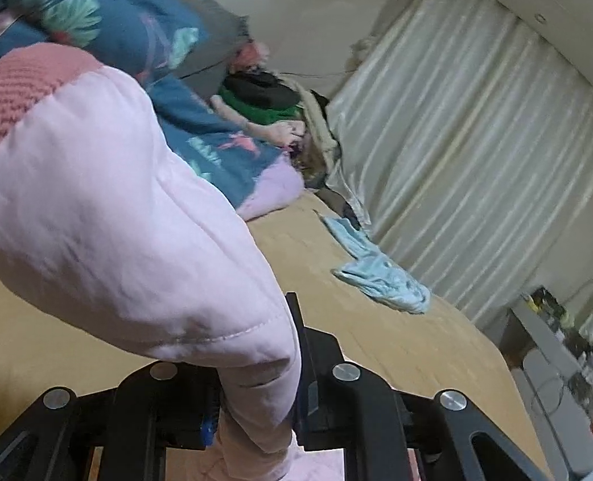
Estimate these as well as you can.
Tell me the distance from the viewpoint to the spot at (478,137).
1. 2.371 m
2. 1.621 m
1
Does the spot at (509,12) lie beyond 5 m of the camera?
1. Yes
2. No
2
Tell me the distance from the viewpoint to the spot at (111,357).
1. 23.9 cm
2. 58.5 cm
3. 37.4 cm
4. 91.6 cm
3
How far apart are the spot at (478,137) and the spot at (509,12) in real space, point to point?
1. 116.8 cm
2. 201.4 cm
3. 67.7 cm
1
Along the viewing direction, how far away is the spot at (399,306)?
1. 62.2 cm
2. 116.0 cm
2
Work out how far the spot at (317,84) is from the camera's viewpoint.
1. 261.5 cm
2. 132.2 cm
1
